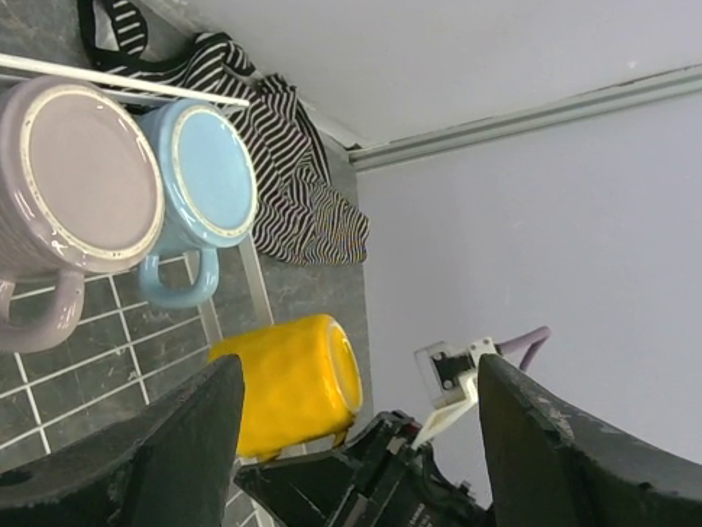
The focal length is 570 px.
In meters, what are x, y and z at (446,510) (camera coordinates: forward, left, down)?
(0.336, -0.058, 0.151)

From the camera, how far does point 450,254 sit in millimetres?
932

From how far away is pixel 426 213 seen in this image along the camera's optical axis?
963 mm

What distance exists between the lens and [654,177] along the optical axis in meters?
0.823

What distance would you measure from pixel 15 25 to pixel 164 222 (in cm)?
20.0

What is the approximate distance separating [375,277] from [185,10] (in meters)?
0.532

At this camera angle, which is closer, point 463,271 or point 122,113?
point 122,113

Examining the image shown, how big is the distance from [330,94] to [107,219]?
545 millimetres

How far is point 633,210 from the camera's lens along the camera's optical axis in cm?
82.8

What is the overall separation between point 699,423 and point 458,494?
0.577 m

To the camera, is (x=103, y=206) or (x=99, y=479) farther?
(x=103, y=206)

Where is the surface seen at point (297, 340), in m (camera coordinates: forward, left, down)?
(0.370, 0.035, 0.051)

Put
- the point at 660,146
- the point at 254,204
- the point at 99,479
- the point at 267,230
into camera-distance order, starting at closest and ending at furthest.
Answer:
1. the point at 99,479
2. the point at 254,204
3. the point at 267,230
4. the point at 660,146

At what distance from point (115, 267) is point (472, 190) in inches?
28.59

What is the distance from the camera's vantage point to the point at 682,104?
0.824 metres

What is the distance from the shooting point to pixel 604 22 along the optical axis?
0.671 m

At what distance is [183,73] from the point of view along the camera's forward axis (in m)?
0.548

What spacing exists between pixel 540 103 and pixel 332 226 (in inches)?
14.95

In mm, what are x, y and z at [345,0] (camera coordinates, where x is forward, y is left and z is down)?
(589, 6, -269)

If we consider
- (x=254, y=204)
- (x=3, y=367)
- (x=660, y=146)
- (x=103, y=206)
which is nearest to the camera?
(x=103, y=206)

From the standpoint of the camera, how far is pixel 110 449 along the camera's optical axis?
0.275 feet

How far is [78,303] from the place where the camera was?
0.288 meters

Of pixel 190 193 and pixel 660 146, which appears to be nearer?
pixel 190 193
